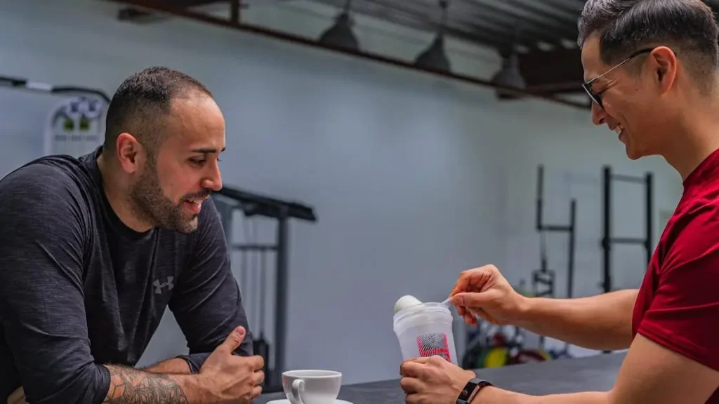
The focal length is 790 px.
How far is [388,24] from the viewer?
6391 mm

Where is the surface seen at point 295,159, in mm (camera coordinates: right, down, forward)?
(-455, -301, 5582)

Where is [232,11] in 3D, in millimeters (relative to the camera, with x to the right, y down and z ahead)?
(-680, -1023, 4227)

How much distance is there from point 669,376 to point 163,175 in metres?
1.17

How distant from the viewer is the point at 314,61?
19.0 feet

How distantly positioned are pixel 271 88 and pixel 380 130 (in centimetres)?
114

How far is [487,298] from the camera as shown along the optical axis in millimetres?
1822

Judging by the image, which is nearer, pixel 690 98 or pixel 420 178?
pixel 690 98

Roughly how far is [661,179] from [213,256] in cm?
827

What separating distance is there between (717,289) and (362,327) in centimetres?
520

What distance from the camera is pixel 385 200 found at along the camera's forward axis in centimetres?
629

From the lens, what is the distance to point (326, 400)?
1.45 metres

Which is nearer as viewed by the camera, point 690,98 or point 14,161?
point 690,98

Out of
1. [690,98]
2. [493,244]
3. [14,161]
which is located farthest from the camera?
[493,244]

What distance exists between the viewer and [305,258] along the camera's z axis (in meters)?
5.65

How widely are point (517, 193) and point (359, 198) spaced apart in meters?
2.20

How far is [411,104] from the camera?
6590 mm

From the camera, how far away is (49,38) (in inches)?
172

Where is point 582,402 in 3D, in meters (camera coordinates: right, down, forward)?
(0.34, 0.31, 1.20)

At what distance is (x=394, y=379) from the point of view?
6.30 ft

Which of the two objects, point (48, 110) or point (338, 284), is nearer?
point (48, 110)

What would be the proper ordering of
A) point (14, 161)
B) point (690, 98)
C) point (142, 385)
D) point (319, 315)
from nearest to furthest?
point (690, 98) < point (142, 385) < point (14, 161) < point (319, 315)

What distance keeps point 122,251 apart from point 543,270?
218 inches
